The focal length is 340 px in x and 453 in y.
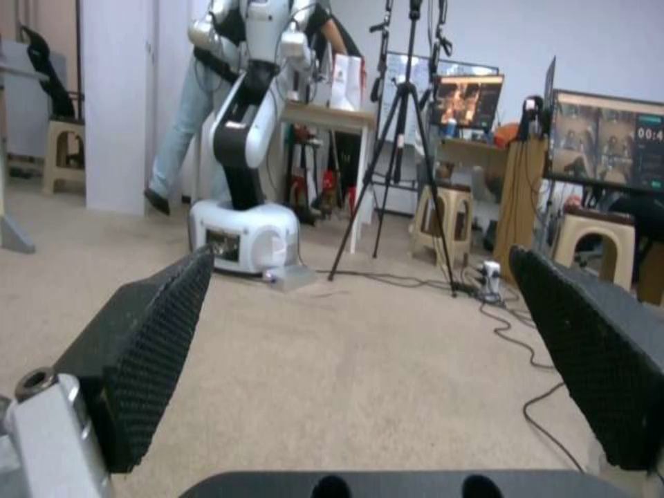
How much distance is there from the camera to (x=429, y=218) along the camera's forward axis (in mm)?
2542

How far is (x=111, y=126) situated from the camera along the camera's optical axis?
7.143 feet

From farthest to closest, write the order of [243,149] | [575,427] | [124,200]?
[124,200], [243,149], [575,427]

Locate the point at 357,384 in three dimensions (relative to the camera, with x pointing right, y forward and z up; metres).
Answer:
(0.071, 0.963, -0.288)

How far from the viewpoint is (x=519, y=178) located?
86.43 inches

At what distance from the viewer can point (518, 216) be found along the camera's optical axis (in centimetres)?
217.9

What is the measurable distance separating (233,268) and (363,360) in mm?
781

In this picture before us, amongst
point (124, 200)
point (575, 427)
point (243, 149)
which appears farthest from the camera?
point (124, 200)

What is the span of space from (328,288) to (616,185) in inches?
59.77

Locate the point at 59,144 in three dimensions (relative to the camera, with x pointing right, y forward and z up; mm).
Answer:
(-2029, 2487, 585)

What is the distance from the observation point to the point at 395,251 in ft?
8.79

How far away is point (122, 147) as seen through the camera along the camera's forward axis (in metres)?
2.22

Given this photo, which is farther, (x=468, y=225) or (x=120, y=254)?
(x=468, y=225)

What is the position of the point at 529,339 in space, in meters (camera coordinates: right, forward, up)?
(0.860, 1.469, -0.296)

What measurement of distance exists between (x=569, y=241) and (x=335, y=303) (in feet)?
3.92

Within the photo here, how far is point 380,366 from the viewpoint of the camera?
42.29 inches

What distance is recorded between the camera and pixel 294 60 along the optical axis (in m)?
1.68

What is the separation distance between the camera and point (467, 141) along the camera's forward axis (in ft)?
8.53

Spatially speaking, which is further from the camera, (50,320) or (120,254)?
(120,254)

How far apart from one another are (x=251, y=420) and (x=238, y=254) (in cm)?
89.6

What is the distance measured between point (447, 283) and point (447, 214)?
1.406ft

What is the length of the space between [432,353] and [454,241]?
4.385 feet

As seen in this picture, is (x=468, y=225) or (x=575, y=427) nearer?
(x=575, y=427)
